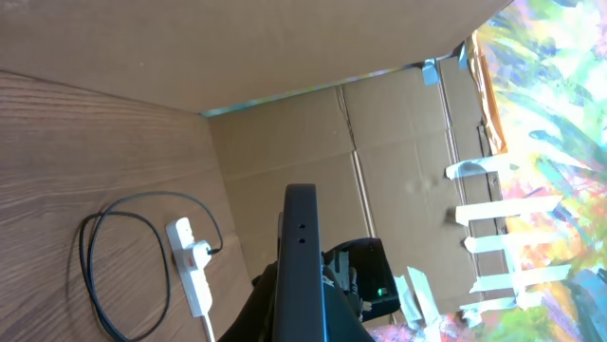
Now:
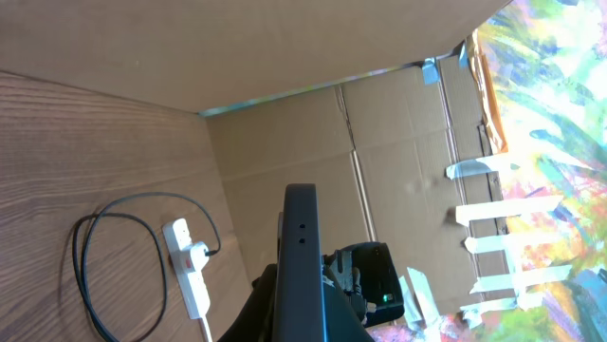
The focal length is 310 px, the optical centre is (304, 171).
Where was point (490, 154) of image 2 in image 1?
[490, 154]
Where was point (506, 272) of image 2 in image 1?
[506, 271]
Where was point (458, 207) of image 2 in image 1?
[458, 207]
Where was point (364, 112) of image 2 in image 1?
[365, 113]
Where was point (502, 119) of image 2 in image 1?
[501, 119]
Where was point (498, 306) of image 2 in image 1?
[497, 305]
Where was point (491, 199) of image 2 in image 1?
[491, 199]
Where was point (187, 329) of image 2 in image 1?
[189, 326]
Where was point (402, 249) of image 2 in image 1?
[402, 248]
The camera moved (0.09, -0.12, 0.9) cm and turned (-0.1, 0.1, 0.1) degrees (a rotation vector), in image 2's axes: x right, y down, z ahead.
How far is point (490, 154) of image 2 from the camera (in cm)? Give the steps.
Same point in image 1: (490, 154)
Lens distortion: small
With the camera's turn undone = (490, 154) rotated by (0.1, -0.1, -0.1) degrees = (489, 153)
Shift in x = 489 - 490 = -1 px, too small to triangulate
Estimated depth ≈ 96.0 cm
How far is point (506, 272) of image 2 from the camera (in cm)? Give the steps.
Same point in image 1: (506, 271)
Lens distortion: small
With the camera's turn undone = (506, 271) rotated by (0.1, -0.1, -0.1) degrees = (505, 270)
Shift in y = 270 - 272 = -2 px, too small to triangulate
Estimated depth ≈ 99.8 cm
